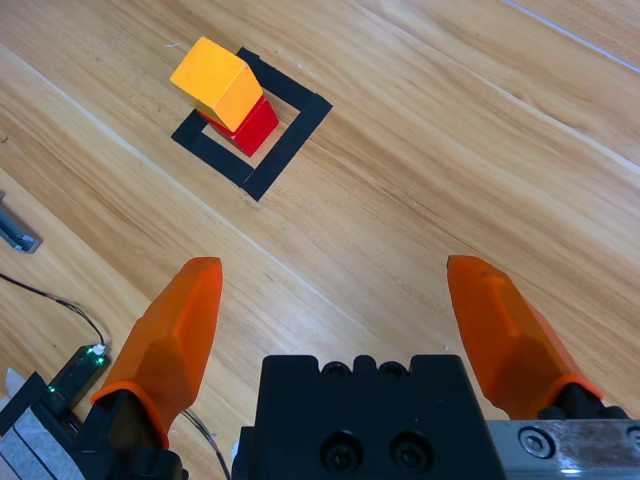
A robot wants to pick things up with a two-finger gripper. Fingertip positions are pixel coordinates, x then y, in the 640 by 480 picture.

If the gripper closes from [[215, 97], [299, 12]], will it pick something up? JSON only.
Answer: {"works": false, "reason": "finger_hits_object"}

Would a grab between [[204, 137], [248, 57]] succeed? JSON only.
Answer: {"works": true}

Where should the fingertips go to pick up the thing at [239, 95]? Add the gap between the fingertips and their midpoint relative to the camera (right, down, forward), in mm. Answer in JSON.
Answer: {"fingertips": [[193, 131], [257, 62]], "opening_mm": 70, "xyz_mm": [-69, -111, 287]}

